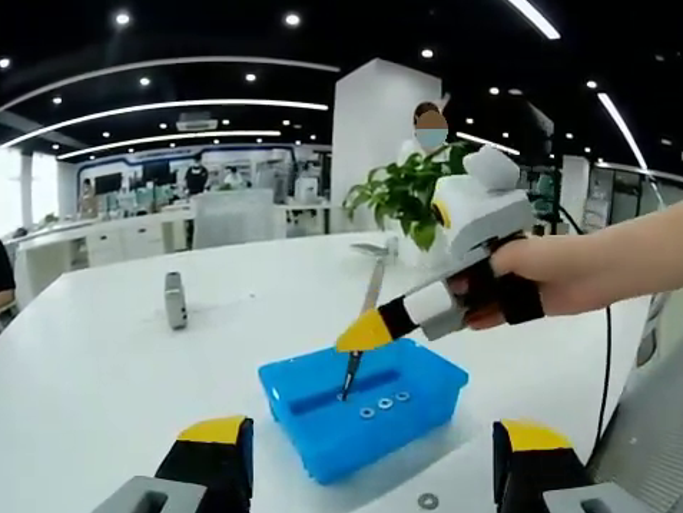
Compare the container at (317, 434) with the surface at (211, 215): which one is closer to the camera?
[1] the surface at (211, 215)
[2] the container at (317, 434)
2
Is the surface at (423, 371) out past 0.7 m from the camera?
[1] Yes
[2] No
2
Is the surface at (344, 106) more than 5 m from where the picture was taken?
[1] Yes
[2] No
2
Camera-to-potted plant at (404, 197) range?
[1] 0.50 m
[2] 0.72 m
2
Estimate the camera's range to the surface at (221, 72).
[1] 1.66 m
[2] 3.40 m
[3] 0.81 m
2
The container at (317, 434) to the potted plant at (404, 197), how far?
[1] 3.69 m
[2] 0.60 m
[3] 1.09 m
[4] 2.01 m
2
